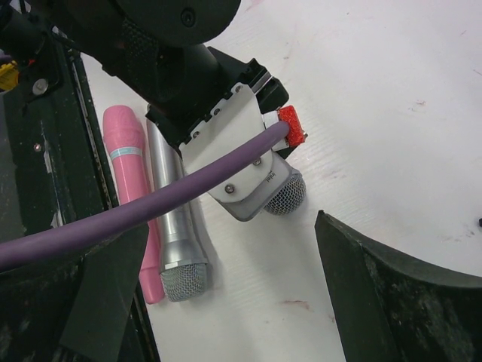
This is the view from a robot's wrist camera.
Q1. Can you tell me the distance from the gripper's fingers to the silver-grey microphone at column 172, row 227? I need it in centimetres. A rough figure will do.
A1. roughly 17 cm

